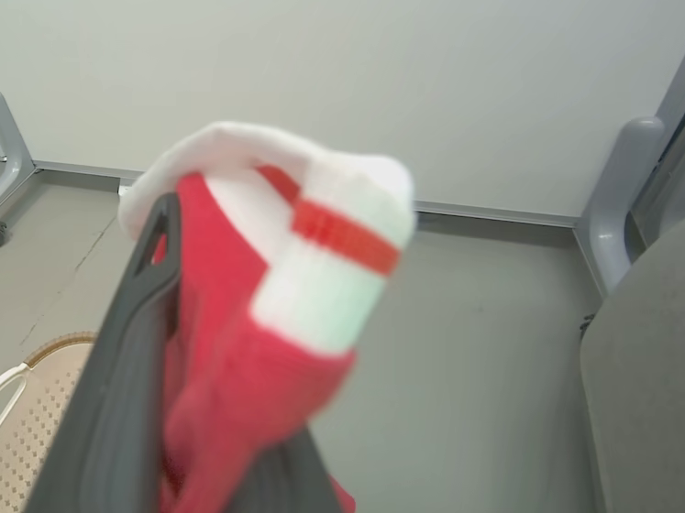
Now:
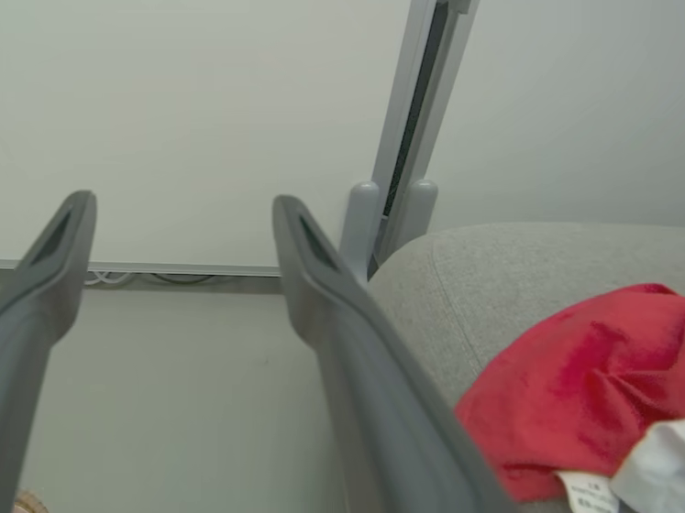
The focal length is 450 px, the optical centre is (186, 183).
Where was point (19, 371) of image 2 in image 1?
on the gripper
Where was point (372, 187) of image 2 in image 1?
[655, 124]
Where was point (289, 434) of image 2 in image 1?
[508, 387]
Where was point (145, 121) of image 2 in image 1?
[373, 39]
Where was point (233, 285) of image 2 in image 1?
[440, 224]
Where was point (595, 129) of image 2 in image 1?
out of view
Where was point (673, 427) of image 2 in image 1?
out of view
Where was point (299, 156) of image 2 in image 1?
[562, 81]
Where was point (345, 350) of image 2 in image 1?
on the gripper
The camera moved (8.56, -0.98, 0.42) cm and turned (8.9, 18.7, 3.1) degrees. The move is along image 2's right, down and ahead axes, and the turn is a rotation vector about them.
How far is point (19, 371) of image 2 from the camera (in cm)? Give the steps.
Same point in image 1: it moves with the camera, so can't triangulate
Estimated depth ≈ 6.8 cm
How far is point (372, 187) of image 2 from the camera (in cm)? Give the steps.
Same point in image 1: (655, 124)
Lens distortion: too large to triangulate
Estimated depth ≈ 63.2 cm
